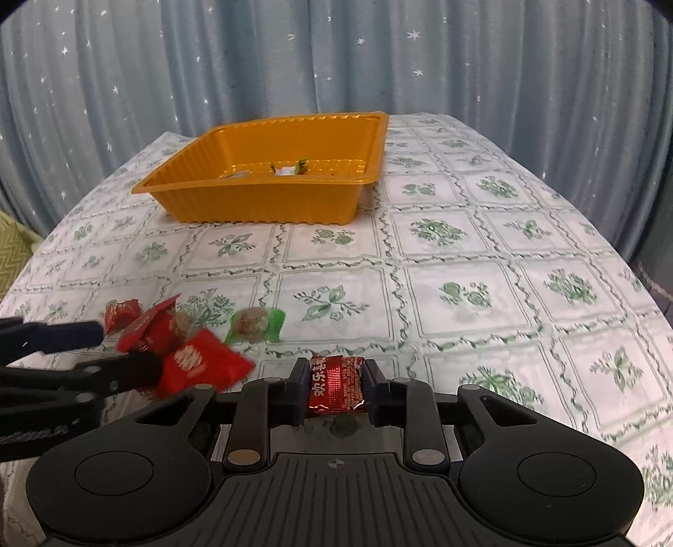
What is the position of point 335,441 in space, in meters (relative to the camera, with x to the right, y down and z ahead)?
(0.000, 0.077, 0.150)

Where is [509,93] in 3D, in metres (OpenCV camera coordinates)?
(0.492, -0.558, 0.658)

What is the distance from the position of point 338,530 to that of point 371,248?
0.808 ft

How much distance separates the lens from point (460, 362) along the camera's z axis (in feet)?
0.584

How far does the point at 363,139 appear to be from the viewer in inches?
15.37

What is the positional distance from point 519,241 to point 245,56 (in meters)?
0.792

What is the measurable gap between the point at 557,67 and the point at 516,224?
685 mm

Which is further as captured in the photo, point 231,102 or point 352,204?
point 231,102

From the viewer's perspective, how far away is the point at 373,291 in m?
0.231

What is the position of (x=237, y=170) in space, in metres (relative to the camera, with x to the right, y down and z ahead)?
(-0.149, -0.184, 0.439)

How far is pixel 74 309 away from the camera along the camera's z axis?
0.808 feet

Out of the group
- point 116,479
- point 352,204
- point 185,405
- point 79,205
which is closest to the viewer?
point 116,479

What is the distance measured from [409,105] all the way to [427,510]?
83.1 centimetres

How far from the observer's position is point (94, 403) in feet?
0.317

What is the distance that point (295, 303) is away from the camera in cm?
22.9

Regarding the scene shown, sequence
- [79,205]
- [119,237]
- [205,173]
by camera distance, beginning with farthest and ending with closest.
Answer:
[79,205] > [205,173] > [119,237]

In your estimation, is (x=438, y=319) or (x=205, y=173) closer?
(x=438, y=319)

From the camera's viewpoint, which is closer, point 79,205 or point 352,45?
point 79,205

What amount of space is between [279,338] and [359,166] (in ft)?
0.929

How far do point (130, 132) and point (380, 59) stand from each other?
733 mm

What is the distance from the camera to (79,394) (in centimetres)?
9.0

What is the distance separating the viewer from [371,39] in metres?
0.595

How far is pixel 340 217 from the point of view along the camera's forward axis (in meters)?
0.293
